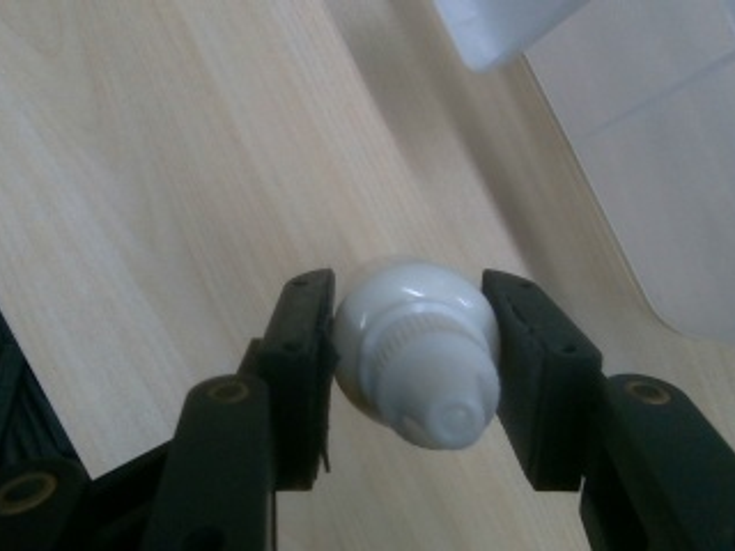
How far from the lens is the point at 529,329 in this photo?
81 millimetres

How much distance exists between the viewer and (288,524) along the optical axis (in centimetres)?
18.7

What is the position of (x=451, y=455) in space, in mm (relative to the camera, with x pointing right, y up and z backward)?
(32, -68, -189)

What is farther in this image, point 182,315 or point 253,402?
point 182,315

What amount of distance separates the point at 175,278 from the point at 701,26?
0.170 m

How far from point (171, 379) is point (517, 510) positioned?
0.461 ft

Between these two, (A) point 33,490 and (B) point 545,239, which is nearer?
(A) point 33,490

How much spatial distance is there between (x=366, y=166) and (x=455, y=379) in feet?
0.411

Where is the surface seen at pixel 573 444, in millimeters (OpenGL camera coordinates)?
(31, -26, -76)

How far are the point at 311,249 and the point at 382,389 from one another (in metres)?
0.113

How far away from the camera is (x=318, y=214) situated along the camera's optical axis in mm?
183

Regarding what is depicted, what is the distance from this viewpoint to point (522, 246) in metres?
0.187

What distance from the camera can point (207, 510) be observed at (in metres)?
0.049

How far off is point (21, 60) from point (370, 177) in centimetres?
13.3

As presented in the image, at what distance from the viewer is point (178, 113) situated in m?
0.179

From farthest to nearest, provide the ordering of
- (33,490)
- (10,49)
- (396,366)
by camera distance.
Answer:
1. (10,49)
2. (396,366)
3. (33,490)

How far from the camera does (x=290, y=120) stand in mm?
181

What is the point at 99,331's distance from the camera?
18.2 cm

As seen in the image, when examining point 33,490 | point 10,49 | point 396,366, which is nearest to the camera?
point 33,490

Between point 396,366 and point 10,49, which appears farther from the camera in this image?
point 10,49

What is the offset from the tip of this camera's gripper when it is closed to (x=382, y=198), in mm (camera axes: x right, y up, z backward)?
(-2, 35, -71)

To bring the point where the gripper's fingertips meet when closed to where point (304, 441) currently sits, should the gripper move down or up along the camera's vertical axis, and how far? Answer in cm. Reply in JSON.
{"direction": "down", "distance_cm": 1.9}

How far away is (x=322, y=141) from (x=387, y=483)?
130mm

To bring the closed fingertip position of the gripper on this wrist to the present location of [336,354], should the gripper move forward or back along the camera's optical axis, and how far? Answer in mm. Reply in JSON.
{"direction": "back", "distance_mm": 24}

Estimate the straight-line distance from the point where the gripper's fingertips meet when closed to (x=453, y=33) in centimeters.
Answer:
7.3

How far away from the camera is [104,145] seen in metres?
0.179

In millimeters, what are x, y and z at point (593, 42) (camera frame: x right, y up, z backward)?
(66, 68, -146)
